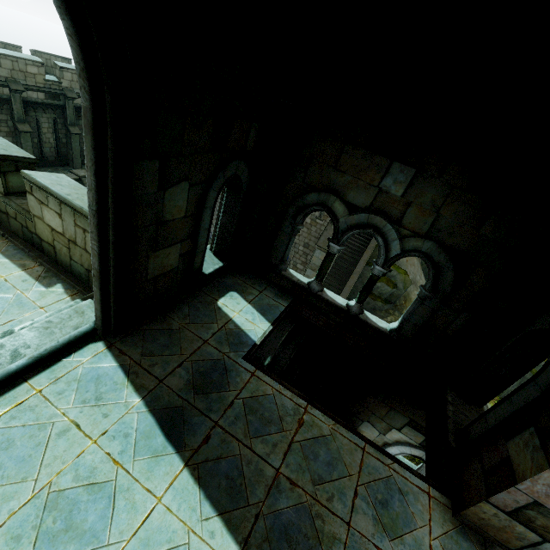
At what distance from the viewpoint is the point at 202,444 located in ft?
10.8

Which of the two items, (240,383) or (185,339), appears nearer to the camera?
(240,383)

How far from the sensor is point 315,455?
3.59 meters

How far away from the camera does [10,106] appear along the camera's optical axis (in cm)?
1532

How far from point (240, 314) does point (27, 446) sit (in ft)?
10.7

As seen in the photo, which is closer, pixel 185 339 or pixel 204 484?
pixel 204 484

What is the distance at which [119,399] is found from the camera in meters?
3.41

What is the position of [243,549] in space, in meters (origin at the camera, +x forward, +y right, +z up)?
(2.67, -0.30, -2.67)

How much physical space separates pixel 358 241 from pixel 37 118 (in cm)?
2325

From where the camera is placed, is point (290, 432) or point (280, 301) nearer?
point (290, 432)

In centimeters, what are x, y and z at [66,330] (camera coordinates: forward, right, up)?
(382, -289, -77)

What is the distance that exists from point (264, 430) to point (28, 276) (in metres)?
4.87

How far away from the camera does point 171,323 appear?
459 cm

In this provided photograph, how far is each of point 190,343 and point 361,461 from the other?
2.98m

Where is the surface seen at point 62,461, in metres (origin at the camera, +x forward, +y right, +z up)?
(2.78, -2.15, -1.88)

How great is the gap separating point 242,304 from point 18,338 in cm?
332

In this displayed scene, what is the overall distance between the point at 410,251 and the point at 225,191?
11.7ft

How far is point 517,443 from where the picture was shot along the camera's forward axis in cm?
320

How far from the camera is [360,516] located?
3201 mm

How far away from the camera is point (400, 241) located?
4.88m

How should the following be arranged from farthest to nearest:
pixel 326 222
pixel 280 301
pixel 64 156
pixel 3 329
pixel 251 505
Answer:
pixel 64 156 > pixel 326 222 > pixel 280 301 > pixel 3 329 > pixel 251 505

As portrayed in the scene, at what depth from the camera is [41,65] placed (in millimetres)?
15539

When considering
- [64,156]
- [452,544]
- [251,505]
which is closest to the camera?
[251,505]
